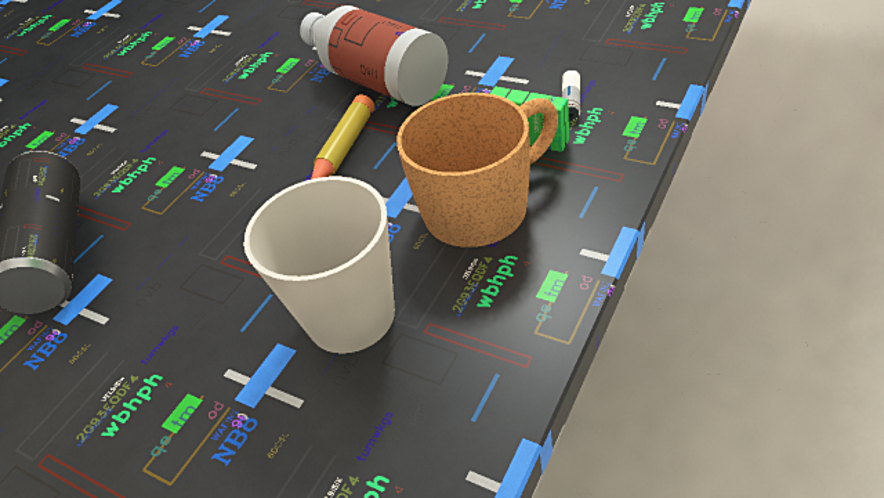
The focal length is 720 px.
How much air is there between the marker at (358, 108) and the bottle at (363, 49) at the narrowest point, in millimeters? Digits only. 10
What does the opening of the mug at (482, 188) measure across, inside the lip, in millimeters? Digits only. 81
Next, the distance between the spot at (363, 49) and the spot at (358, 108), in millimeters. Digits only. 49
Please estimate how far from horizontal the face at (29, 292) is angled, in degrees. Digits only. 90
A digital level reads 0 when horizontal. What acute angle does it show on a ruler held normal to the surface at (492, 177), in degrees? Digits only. 1
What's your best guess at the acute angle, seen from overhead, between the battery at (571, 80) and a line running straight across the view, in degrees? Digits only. 82
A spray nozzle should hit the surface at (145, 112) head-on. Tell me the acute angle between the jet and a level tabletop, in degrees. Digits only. 90
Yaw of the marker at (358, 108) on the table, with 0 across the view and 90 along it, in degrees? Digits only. 72
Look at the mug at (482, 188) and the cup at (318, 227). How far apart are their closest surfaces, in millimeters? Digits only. 38
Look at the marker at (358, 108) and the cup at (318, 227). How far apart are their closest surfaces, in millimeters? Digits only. 95
